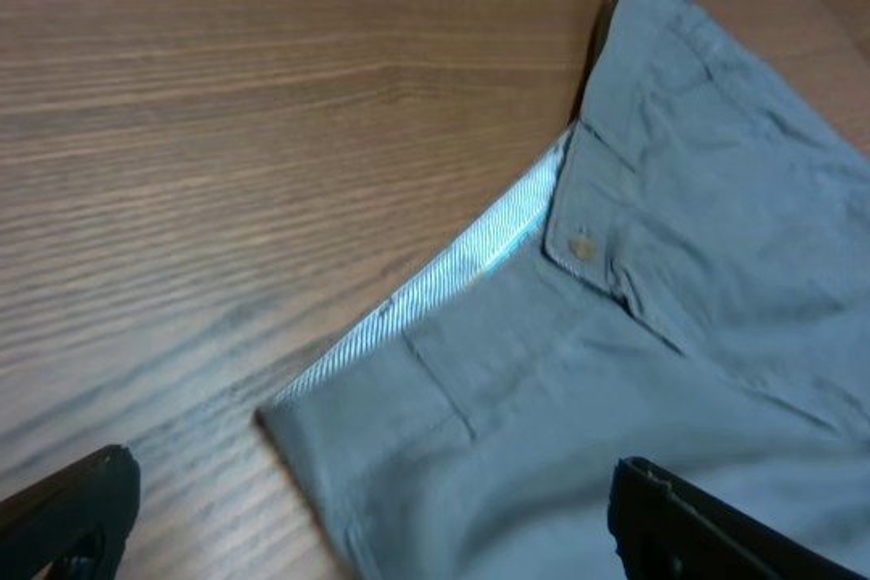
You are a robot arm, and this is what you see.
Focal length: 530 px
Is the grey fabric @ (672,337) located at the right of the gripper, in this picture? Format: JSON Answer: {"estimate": true}
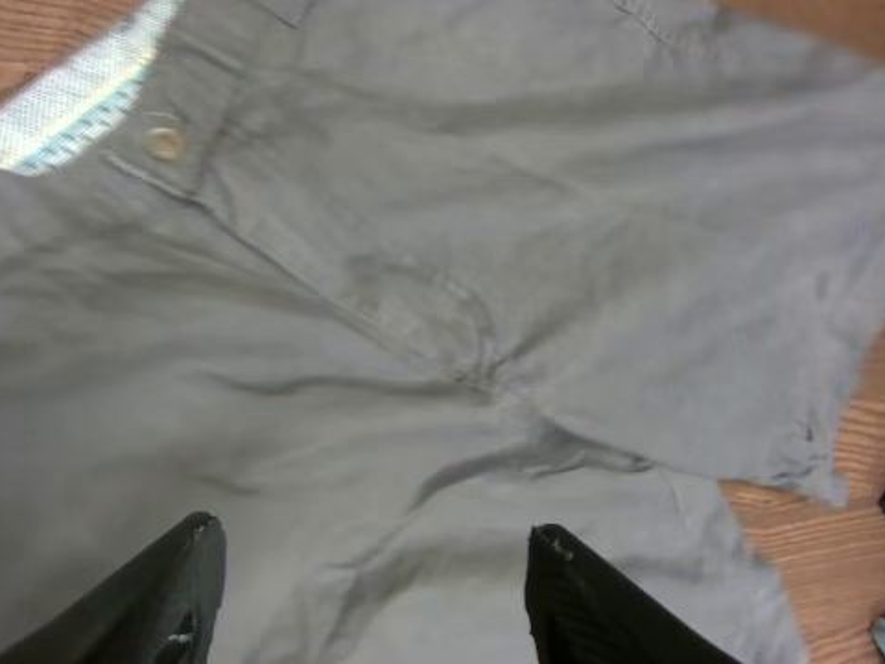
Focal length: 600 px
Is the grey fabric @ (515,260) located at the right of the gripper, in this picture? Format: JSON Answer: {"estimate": true}
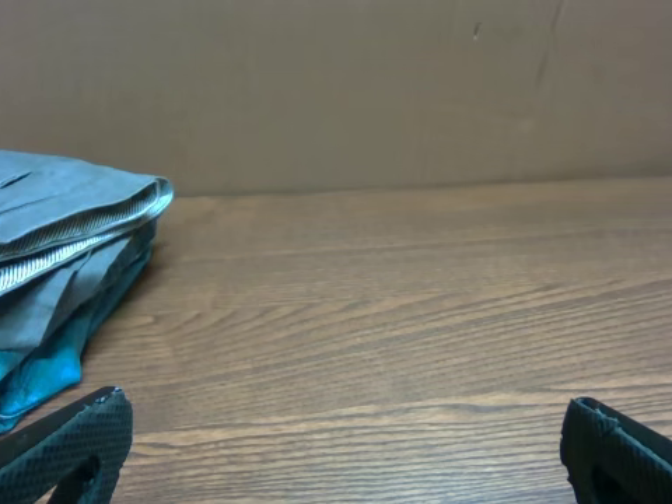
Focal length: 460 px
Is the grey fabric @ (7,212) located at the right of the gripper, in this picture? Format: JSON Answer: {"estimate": false}
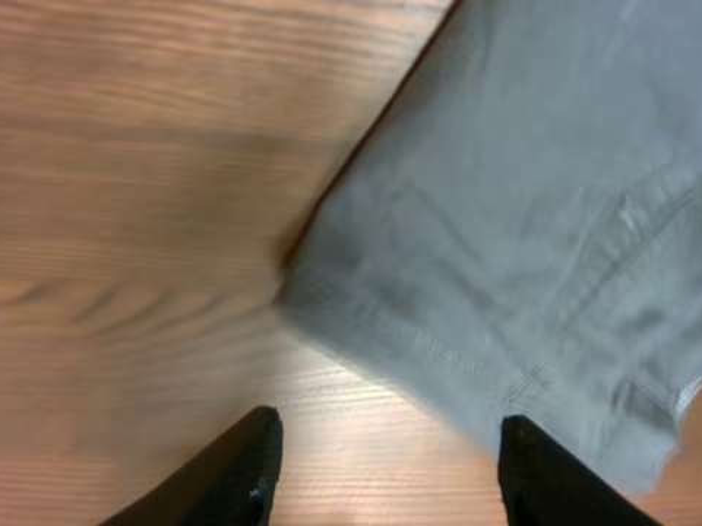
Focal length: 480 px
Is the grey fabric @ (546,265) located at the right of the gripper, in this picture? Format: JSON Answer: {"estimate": true}
